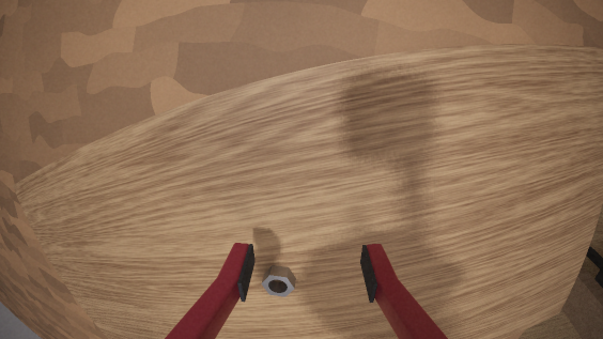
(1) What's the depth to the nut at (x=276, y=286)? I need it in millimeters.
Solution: 172mm
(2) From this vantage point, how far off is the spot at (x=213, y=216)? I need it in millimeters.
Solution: 162mm
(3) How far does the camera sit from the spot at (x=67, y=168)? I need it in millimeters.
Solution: 163mm
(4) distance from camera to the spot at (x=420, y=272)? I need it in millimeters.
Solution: 164mm
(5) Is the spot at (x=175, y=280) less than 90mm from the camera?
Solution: no
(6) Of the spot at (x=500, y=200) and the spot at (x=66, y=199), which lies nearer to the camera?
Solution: the spot at (x=500, y=200)
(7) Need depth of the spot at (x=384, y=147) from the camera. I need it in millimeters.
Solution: 136mm
